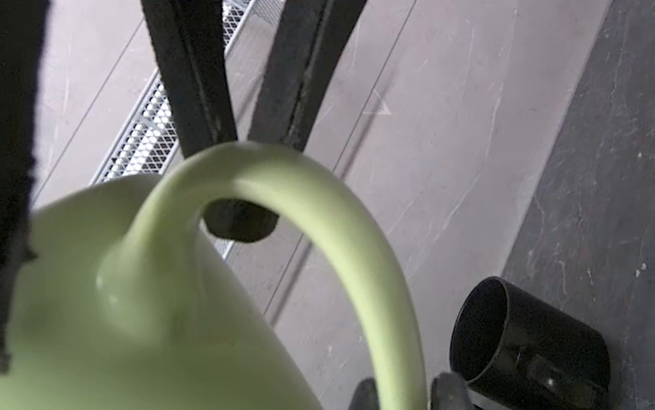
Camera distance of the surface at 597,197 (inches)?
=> approximately 19.4 in
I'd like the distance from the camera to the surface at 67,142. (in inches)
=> approximately 23.3 in
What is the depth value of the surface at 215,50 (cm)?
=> approximately 11.1 cm
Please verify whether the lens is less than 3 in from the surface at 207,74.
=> no
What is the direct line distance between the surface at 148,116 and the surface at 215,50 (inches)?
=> approximately 19.3 in
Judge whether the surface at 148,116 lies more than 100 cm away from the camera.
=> no
